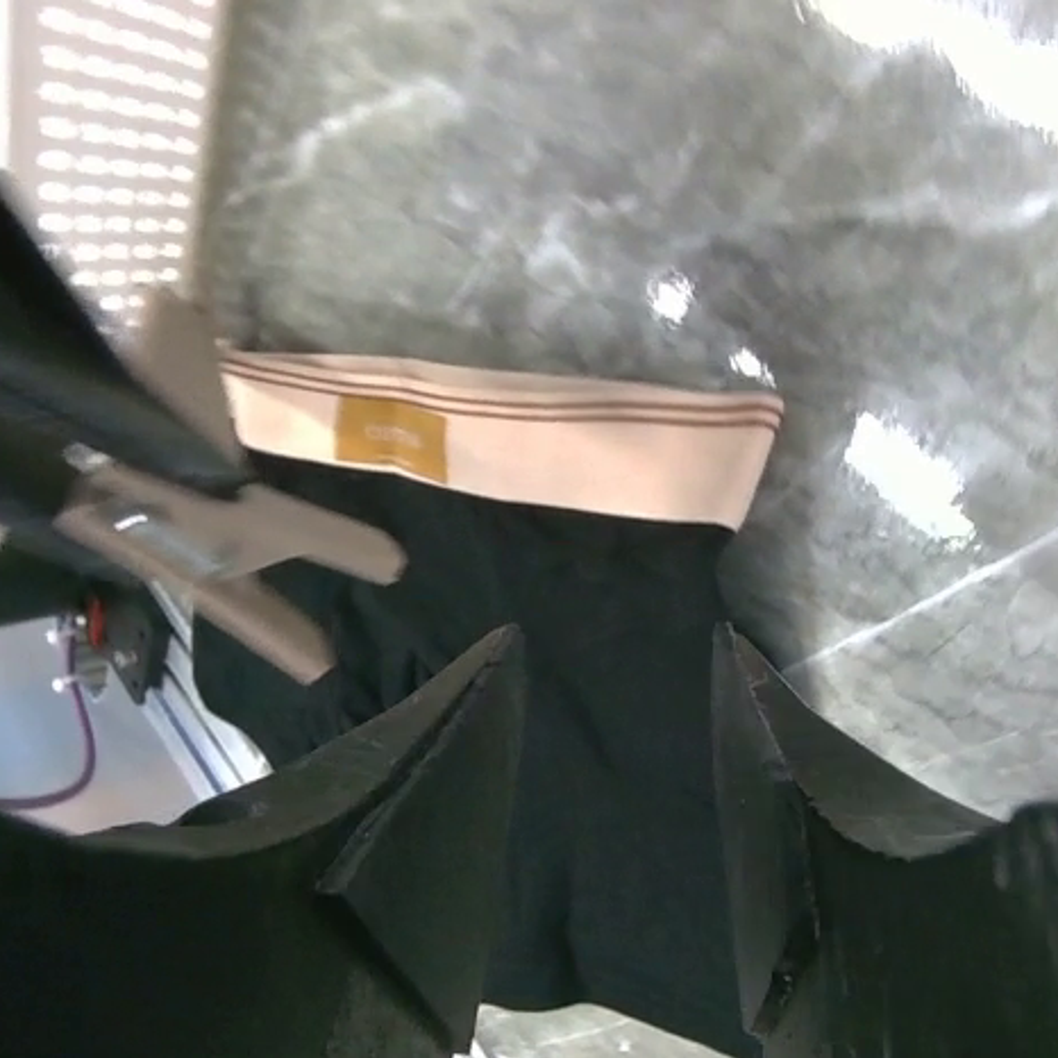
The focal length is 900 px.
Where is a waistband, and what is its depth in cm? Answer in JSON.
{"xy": [580, 443], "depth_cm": 26.5}
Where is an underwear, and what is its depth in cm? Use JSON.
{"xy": [566, 509], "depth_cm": 27.2}
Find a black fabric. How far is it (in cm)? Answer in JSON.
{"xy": [616, 863], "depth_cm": 28.7}
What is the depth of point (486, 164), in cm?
27.5
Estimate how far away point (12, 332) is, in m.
0.138
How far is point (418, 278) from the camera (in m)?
0.305
